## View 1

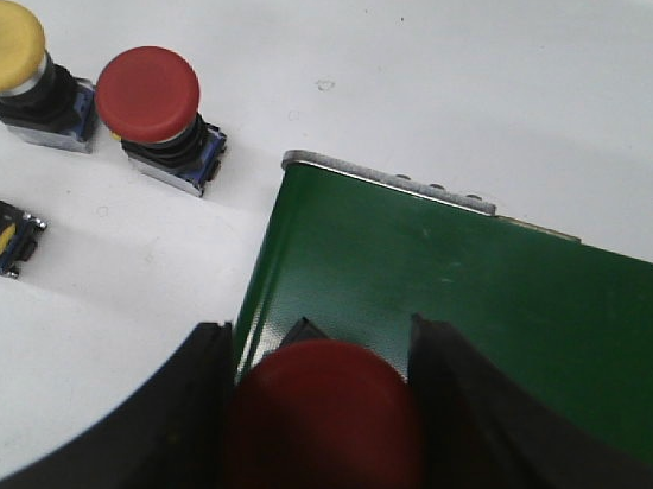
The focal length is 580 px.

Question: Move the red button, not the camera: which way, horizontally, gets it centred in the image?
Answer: right

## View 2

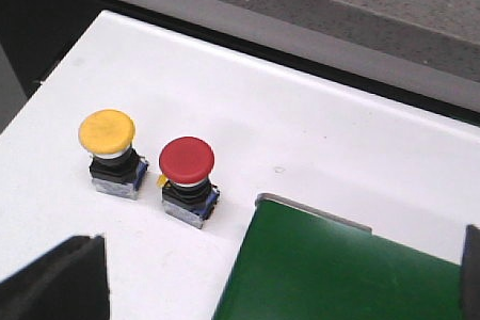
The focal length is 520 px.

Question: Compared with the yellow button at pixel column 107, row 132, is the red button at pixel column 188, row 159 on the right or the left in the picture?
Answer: right

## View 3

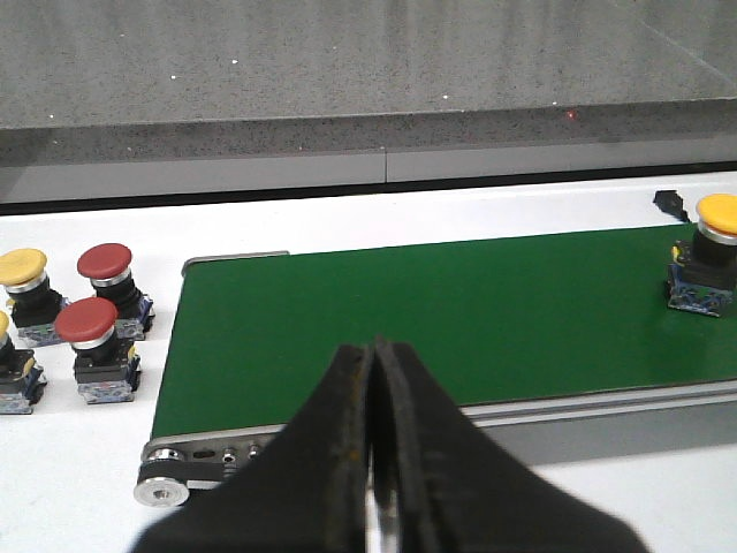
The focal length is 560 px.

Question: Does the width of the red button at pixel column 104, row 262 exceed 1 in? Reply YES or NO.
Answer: YES

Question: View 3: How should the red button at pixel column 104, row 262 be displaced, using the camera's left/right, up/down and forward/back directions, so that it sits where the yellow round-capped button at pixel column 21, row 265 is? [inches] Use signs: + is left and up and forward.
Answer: [+2.3, -0.1, -0.1]

